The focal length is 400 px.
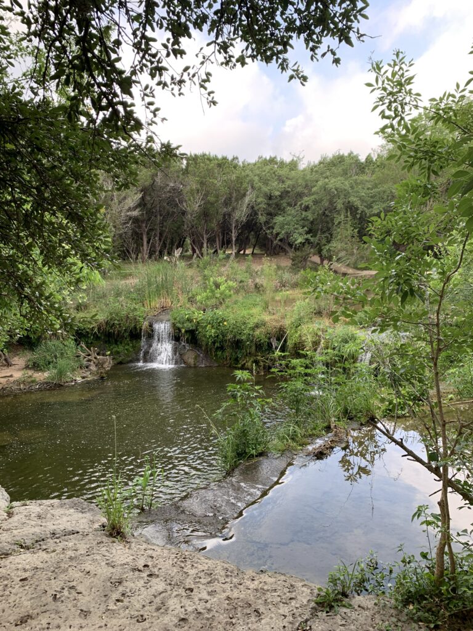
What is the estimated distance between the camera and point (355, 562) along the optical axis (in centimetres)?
317

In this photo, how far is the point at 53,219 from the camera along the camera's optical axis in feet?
12.2

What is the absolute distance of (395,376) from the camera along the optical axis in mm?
2541

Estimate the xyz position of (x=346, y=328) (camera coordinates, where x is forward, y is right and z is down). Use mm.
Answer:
(10219, 2829, 341)

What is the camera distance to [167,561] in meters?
3.07

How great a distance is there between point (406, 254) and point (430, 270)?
51cm

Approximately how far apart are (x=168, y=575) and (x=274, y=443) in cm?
308

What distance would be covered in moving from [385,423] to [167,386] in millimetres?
6405

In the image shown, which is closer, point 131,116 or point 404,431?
point 131,116

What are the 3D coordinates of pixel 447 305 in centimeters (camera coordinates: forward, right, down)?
(393, 209, -9)

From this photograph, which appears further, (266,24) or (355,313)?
(266,24)

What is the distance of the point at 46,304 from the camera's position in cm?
307

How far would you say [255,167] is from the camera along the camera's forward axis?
1230 inches

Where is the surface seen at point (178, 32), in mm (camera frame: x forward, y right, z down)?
(2207, -320, -1573)

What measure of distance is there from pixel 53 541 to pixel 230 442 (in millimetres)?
2577

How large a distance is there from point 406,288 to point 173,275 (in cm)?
1490

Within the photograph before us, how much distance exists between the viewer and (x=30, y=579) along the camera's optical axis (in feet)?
8.91

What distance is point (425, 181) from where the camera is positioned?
2500mm

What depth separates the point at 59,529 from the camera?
3629 mm

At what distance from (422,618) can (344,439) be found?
3.73 meters

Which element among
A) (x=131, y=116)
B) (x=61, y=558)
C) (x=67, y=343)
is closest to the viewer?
(x=131, y=116)

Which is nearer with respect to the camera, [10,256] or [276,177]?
[10,256]

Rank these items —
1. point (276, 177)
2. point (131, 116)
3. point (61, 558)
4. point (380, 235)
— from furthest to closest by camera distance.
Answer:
1. point (276, 177)
2. point (61, 558)
3. point (380, 235)
4. point (131, 116)
